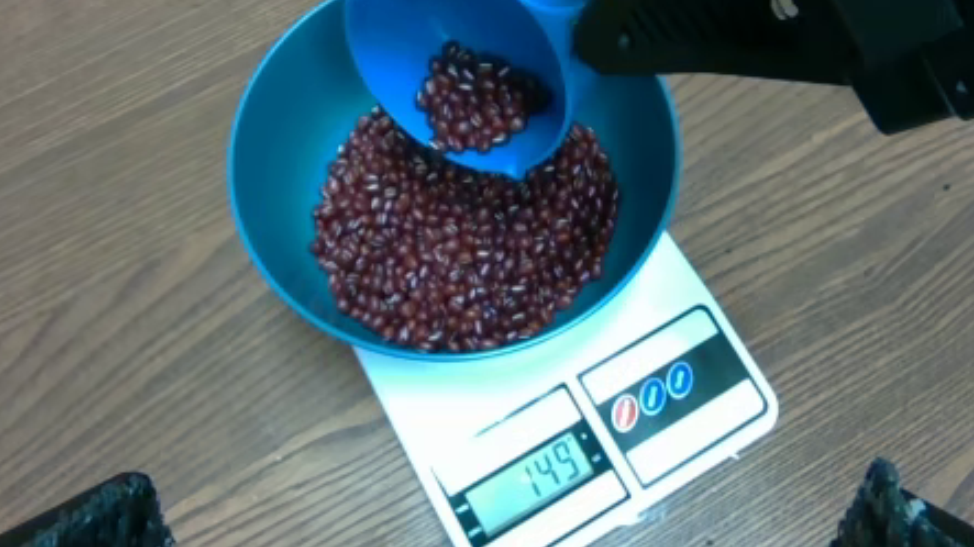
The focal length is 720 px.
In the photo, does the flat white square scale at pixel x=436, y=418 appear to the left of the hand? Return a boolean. True
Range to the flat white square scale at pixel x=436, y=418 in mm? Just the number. 309
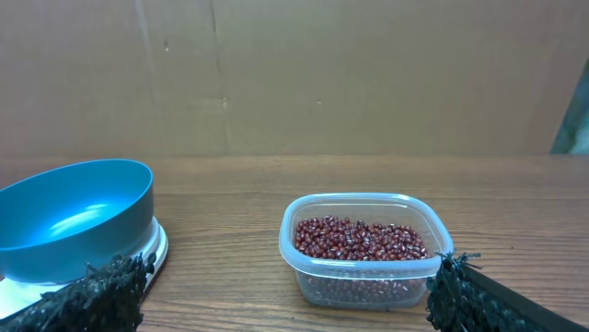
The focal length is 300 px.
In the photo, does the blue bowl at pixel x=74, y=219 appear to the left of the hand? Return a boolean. True
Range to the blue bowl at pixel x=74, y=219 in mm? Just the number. 367
